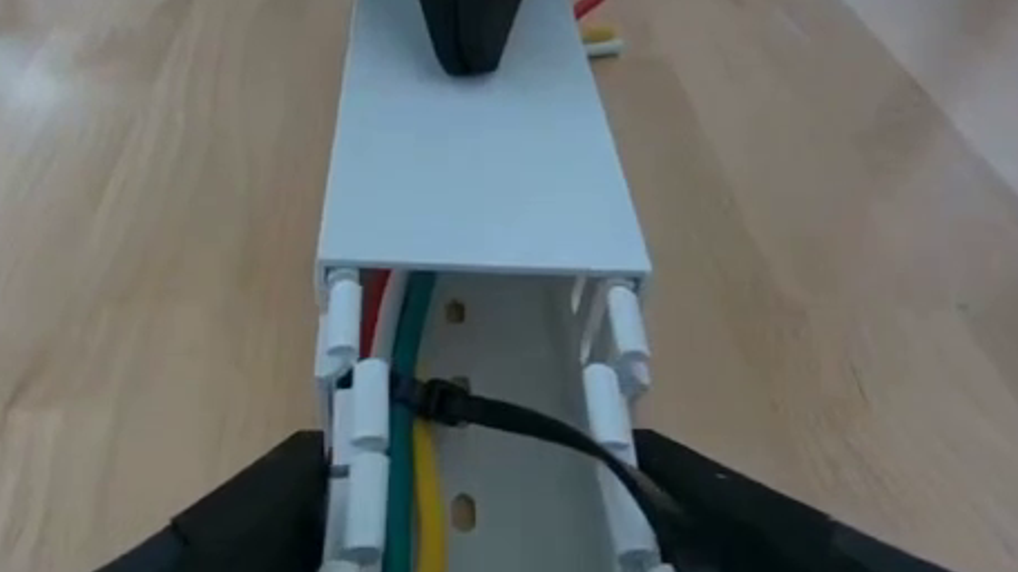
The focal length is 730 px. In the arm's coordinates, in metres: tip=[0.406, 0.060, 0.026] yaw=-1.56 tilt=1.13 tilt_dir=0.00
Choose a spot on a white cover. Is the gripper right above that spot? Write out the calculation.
White cover: at (478, 175)
Where the gripper would land: (470, 546)
Gap right in the picture: about -0.002 m
Gap up in the picture: about 0.040 m
Picture right, in the arm's axes = (cos(yaw), sin(yaw)) = (cos(-1.56), sin(-1.56)) = (0.011, -1.000)
Picture up, in the arm's axes = (-sin(yaw), cos(yaw)) = (1.000, 0.011)
Move = gap right * picture right + gap up * picture up = -0.002 * (0.011, -1.000) + 0.040 * (1.000, 0.011) = (0.040, 0.002) m
Goal = tip + move = (0.406, 0.060) + (0.040, 0.002) = (0.446, 0.062) m
Length of the move = sqrt(0.040^2 + 0.002^2) = 0.040 m
Lined up (within 0.02 m)? 0.040 >= 0.02, so no
